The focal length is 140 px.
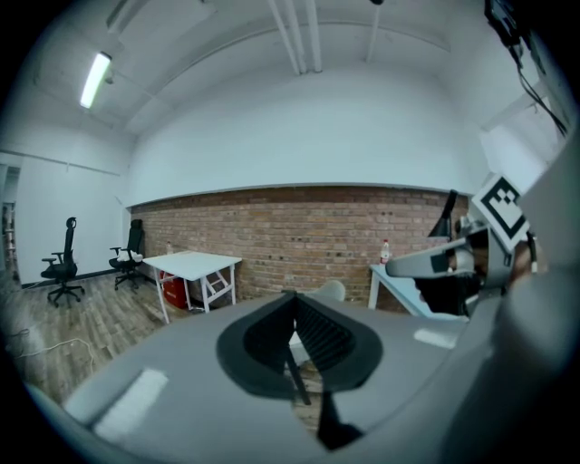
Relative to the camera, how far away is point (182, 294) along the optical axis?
1349 mm

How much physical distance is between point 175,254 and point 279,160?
1.46 m

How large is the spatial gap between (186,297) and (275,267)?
4.256 ft

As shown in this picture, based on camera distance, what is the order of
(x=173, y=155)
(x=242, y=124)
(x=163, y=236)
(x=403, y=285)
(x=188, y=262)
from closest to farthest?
(x=403, y=285), (x=188, y=262), (x=242, y=124), (x=173, y=155), (x=163, y=236)

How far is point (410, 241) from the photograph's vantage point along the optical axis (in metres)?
0.99

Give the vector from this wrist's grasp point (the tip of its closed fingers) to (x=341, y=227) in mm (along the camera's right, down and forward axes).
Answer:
(414, -65, 1009)

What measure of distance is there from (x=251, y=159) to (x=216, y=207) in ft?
2.14

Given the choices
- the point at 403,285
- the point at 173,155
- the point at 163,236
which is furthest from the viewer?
the point at 163,236

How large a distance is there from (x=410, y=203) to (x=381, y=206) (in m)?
0.30

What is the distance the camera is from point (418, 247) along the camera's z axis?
978mm

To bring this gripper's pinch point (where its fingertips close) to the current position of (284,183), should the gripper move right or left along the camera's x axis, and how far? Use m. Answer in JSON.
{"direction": "left", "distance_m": 0.066}

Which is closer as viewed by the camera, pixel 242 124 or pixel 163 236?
pixel 242 124

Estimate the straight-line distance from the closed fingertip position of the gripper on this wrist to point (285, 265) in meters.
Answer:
1.15

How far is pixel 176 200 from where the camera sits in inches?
59.76

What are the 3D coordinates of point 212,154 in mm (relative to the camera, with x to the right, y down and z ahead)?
(-828, -779, 1223)

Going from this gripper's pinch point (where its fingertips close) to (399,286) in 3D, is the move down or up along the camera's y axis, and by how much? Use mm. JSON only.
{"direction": "down", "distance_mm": 279}

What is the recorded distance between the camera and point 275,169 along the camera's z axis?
1.09 meters

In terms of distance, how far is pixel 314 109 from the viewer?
1.00m

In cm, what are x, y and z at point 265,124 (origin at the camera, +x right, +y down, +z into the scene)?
(-23.8, -97.9, 109.8)

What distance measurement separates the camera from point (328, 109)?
97.9 centimetres

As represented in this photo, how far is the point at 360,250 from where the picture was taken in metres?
1.09

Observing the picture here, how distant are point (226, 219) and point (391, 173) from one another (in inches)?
61.73

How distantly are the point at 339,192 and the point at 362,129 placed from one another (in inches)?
23.50

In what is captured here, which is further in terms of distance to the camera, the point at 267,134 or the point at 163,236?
the point at 163,236

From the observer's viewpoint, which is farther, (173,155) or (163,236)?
(163,236)

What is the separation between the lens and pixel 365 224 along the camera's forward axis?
1.08 meters

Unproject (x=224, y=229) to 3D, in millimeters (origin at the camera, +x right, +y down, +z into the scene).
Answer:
(-700, 14, 1347)
